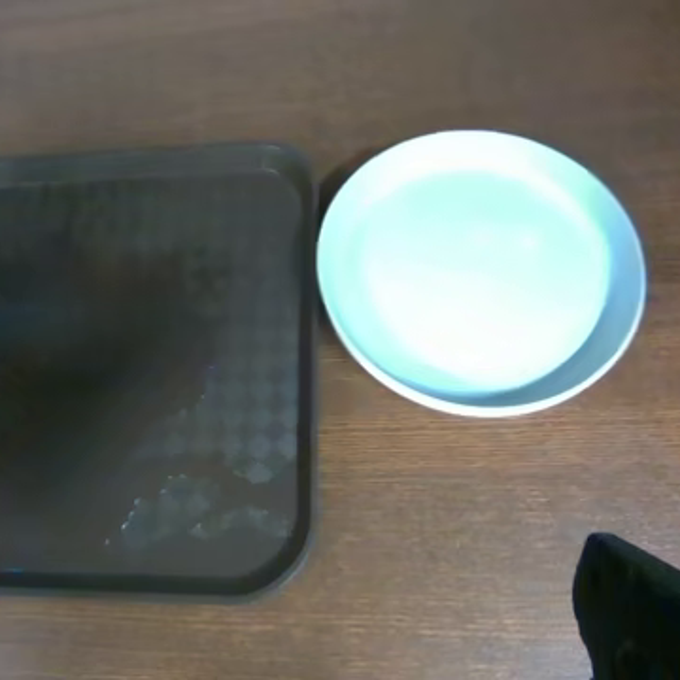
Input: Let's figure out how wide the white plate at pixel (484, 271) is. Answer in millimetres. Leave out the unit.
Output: 188
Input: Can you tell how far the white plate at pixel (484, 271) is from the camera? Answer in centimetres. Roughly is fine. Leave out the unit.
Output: 39
